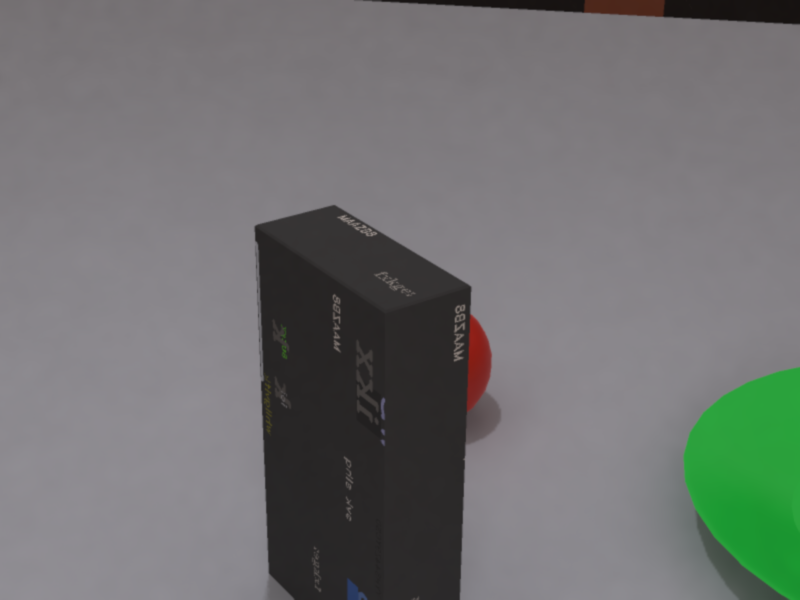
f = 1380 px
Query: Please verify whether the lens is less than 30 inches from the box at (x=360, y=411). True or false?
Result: True
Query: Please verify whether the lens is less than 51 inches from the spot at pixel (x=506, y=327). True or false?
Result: True
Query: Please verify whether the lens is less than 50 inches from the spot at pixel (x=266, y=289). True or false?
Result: True
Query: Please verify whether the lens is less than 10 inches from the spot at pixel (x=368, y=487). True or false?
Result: False
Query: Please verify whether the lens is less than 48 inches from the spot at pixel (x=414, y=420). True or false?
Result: True
